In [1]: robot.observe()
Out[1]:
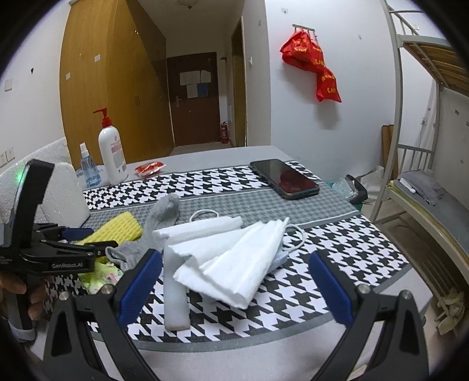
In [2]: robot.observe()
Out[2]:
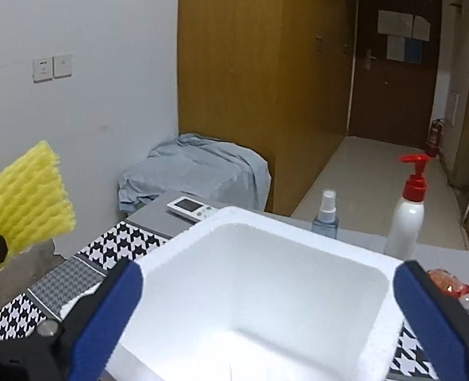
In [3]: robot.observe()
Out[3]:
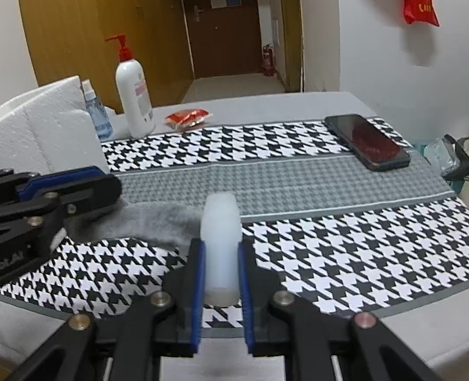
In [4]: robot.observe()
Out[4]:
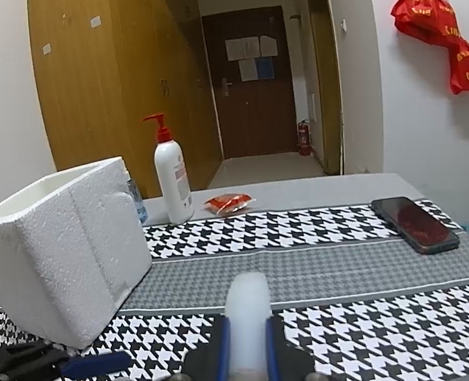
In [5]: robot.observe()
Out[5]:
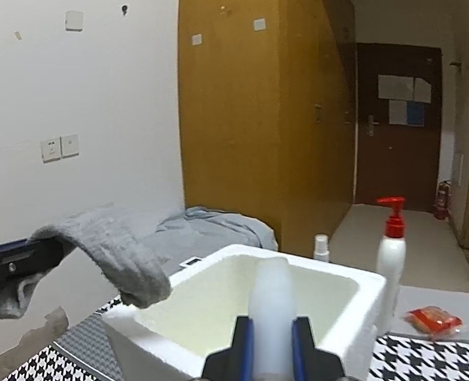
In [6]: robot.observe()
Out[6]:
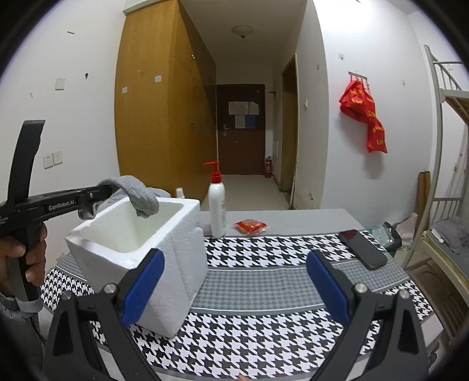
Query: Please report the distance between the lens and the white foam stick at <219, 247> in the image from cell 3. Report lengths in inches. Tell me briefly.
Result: Roughly 5.1 in from the viewpoint.
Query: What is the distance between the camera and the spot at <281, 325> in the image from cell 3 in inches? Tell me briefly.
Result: About 2.8 in from the camera.
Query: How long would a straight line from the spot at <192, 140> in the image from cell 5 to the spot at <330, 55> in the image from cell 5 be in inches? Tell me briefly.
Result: Around 54.3 in.
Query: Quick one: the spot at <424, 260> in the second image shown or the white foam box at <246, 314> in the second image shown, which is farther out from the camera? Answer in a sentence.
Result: The spot at <424, 260> in the second image shown sits farther back.
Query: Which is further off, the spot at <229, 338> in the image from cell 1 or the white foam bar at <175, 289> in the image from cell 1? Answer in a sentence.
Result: The white foam bar at <175, 289> in the image from cell 1 is further away.
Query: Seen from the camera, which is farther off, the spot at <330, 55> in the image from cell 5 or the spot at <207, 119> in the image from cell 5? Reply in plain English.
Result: The spot at <330, 55> in the image from cell 5, I'd say.
